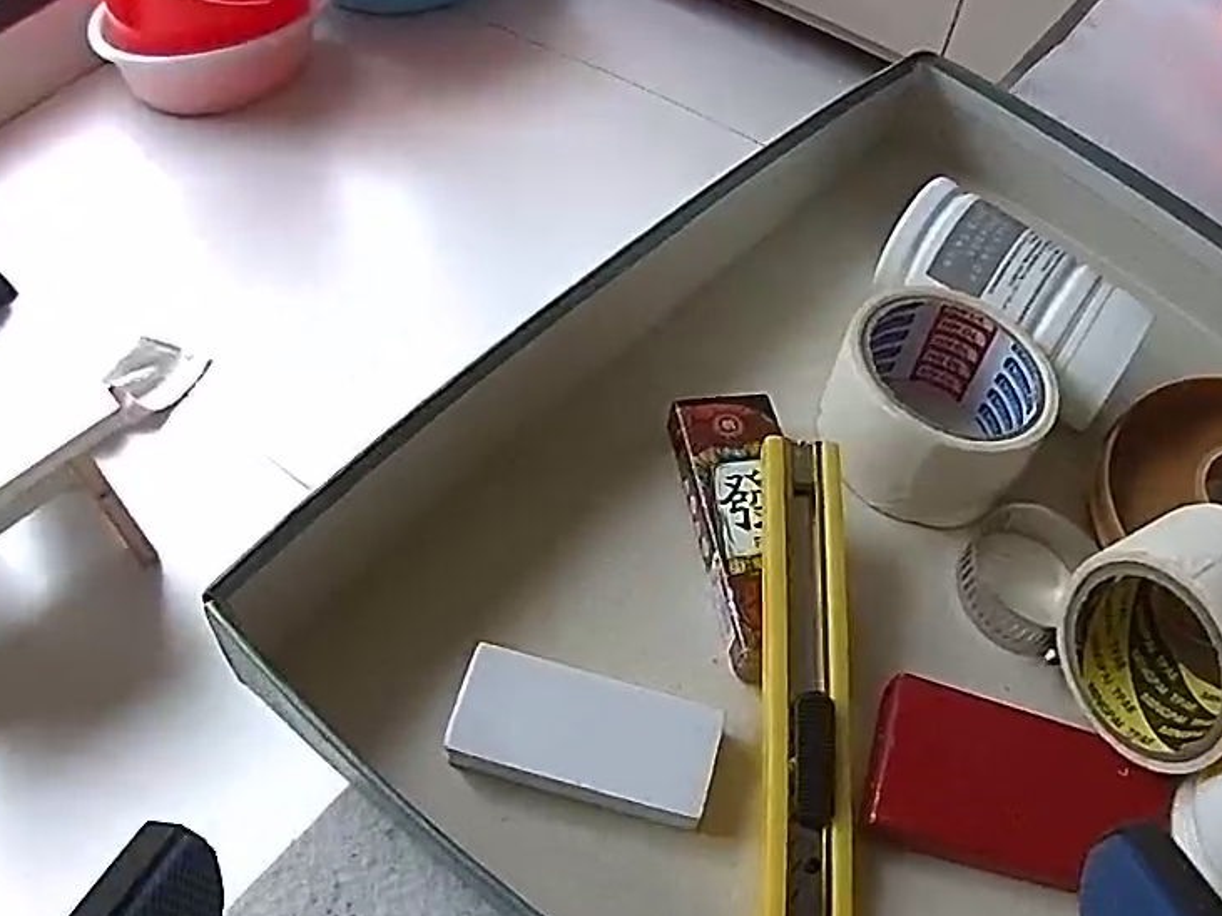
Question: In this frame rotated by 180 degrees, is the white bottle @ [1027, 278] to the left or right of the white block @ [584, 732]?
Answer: left

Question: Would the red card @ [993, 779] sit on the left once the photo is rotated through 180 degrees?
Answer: yes

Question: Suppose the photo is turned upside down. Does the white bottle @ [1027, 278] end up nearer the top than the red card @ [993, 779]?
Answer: no

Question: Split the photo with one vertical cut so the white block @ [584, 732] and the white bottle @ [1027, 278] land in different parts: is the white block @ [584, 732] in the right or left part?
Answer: left

